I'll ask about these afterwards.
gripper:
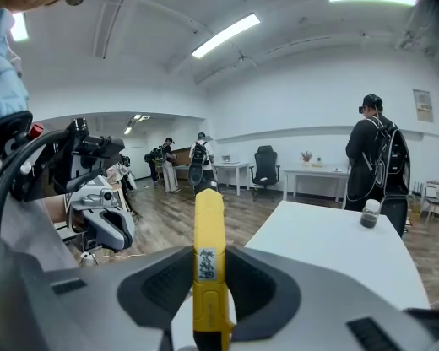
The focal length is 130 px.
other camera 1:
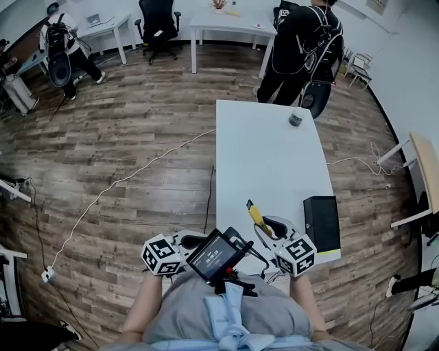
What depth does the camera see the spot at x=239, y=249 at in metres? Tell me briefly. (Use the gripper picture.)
Roughly 0.09 metres.
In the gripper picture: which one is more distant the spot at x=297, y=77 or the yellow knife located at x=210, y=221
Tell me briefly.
The spot at x=297, y=77.
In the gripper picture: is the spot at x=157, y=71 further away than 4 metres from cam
No.
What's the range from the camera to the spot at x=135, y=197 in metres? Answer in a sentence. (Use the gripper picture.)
It's roughly 3.35 metres from the lens.
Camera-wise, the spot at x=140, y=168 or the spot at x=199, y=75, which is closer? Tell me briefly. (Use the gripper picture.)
Should be the spot at x=199, y=75.
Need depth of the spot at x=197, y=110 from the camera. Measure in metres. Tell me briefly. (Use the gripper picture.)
About 3.23 metres.
